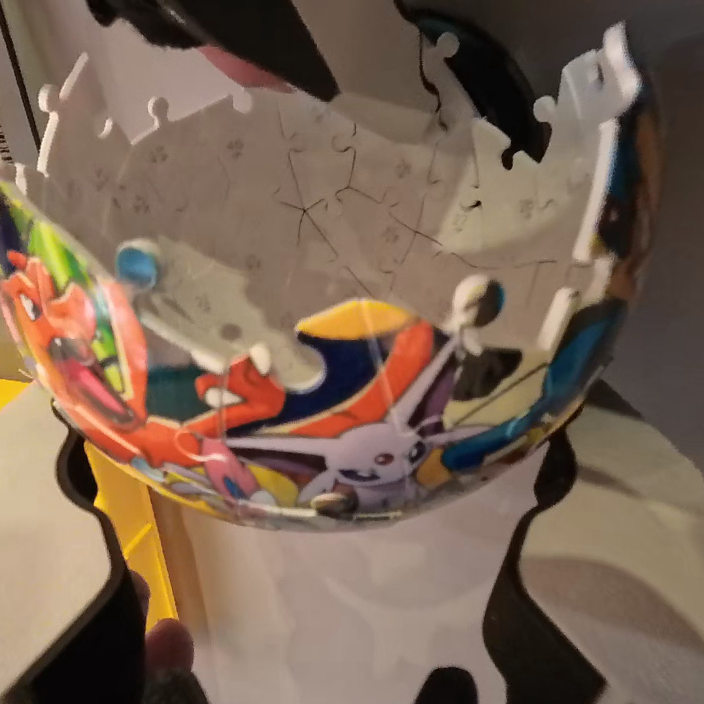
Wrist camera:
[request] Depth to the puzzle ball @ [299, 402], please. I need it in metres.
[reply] approximately 0.06 m
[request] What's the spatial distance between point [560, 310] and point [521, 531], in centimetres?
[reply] approximately 3 cm
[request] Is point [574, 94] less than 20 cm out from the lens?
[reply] yes
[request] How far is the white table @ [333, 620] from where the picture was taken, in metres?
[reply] approximately 0.27 m
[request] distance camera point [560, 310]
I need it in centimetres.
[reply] approximately 7 cm
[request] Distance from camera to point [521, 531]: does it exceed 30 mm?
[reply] yes
